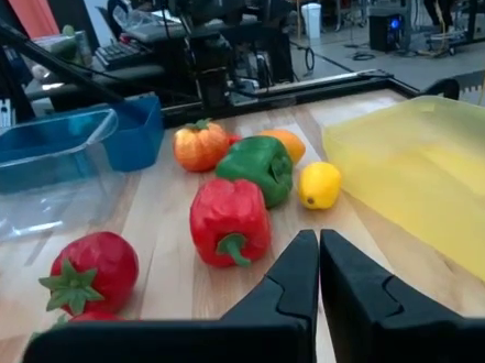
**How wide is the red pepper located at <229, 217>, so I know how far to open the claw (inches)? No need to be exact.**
3 inches

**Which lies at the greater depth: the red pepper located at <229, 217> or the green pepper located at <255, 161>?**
the green pepper

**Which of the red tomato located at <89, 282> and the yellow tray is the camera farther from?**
the yellow tray

